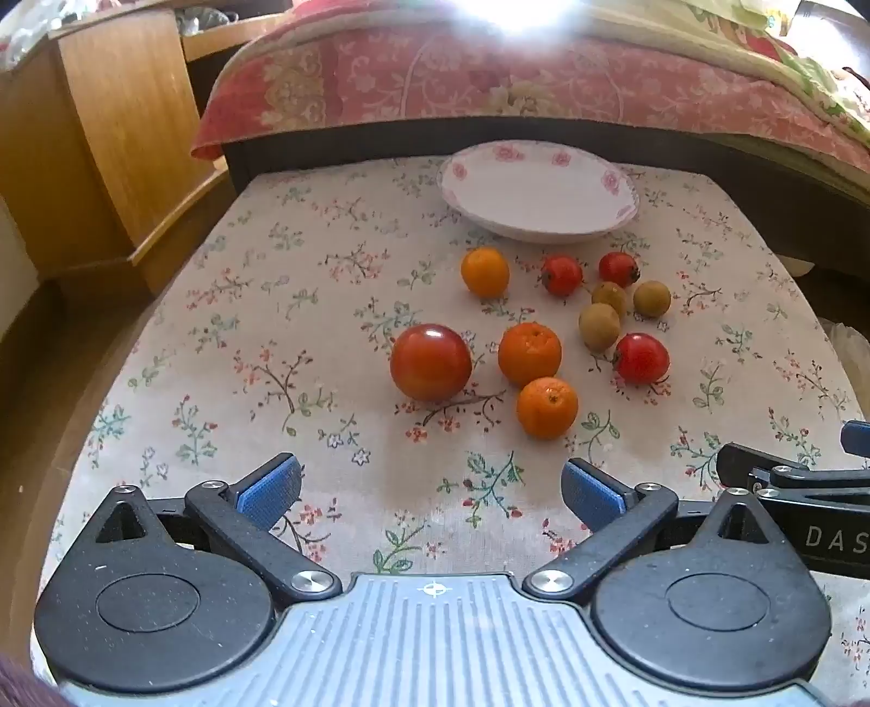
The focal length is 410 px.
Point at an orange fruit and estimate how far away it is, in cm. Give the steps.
Position in the image: (530, 349)
Edge pixels: (499, 364), (559, 340)
Size in the image = √((559 - 499)² + (364 - 340)²) = 65 px
Physical size ≈ 3.5 cm
Depth = focal length · physical size / size in the image = 410 · 3.5 / 65 = 22.1 cm
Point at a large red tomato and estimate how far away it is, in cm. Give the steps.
Position in the image: (430, 359)
Edge pixels: (390, 362), (471, 362)
Size in the image = 471 - 390 = 81 px
Physical size ≈ 4.1 cm
Depth = focal length · physical size / size in the image = 410 · 4.1 / 81 = 20.8 cm
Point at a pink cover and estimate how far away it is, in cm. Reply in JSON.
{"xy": [433, 69], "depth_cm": 35.5}
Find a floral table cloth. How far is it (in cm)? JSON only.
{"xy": [264, 352], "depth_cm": 25.4}
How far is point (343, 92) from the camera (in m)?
0.376
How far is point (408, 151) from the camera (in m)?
0.420
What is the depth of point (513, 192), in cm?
35.4
